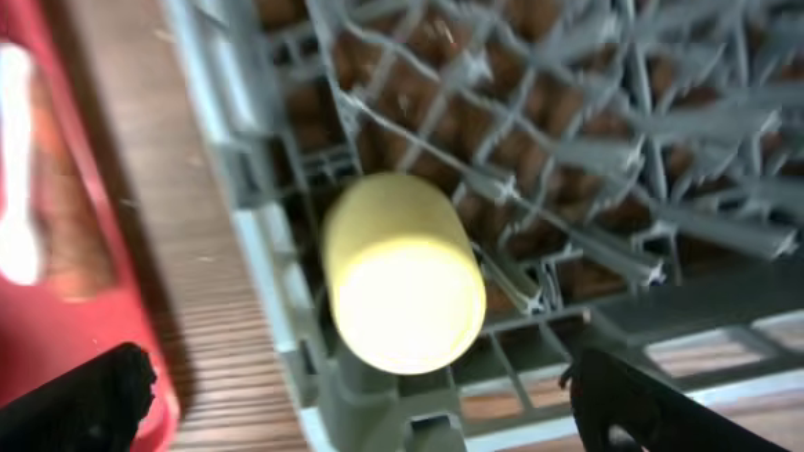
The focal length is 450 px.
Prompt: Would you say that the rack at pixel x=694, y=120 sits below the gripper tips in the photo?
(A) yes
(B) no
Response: B

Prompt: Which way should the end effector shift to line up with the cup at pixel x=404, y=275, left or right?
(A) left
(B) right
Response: B

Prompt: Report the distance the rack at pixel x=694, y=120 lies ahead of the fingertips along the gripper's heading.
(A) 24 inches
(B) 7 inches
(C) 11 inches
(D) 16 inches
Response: B

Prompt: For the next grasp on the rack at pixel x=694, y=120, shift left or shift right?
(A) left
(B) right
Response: B

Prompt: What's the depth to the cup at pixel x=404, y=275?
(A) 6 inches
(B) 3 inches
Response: A

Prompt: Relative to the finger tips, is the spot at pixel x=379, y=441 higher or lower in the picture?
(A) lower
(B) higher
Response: A

